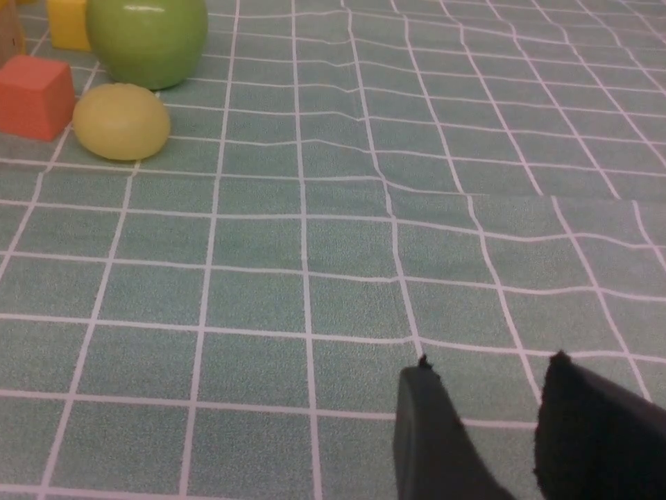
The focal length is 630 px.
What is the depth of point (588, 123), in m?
0.439
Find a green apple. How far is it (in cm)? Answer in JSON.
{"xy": [148, 33], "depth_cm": 41.2}
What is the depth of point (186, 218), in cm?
34.0
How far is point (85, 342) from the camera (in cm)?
27.6
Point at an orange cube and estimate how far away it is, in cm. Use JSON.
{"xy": [30, 85], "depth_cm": 37.4}
